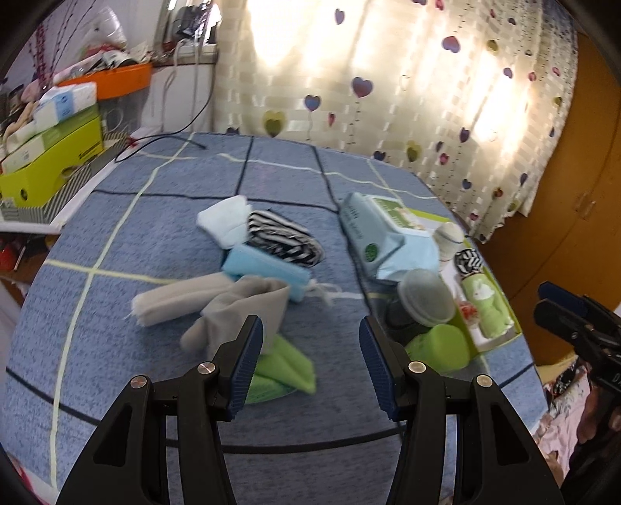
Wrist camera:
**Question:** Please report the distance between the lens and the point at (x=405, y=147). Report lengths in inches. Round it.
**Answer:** About 28 in.

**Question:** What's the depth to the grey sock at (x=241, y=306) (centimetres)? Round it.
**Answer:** About 17 cm.

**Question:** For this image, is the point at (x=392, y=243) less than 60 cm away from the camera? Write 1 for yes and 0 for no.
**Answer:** 1

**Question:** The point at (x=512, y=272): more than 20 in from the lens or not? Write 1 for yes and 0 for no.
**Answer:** 1

